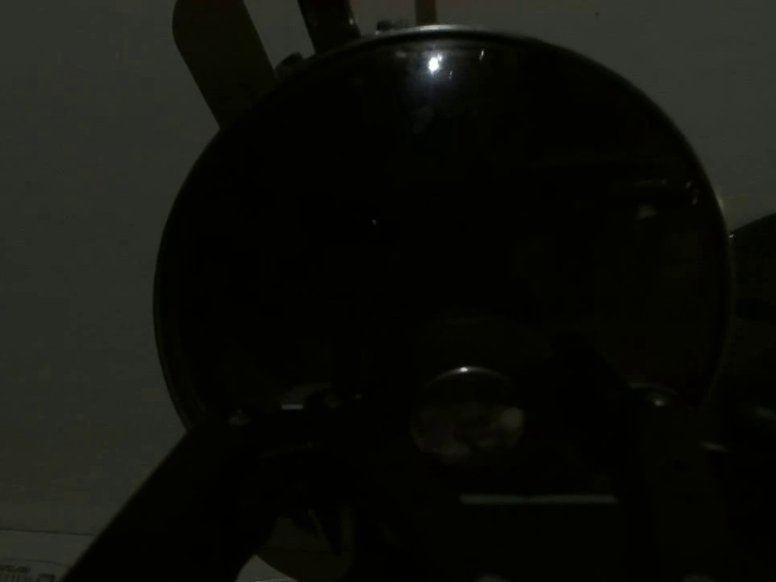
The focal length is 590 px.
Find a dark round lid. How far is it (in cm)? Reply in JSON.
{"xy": [454, 176], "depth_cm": 18.0}
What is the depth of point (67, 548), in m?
0.389
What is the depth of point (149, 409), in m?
0.356
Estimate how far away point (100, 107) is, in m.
0.293
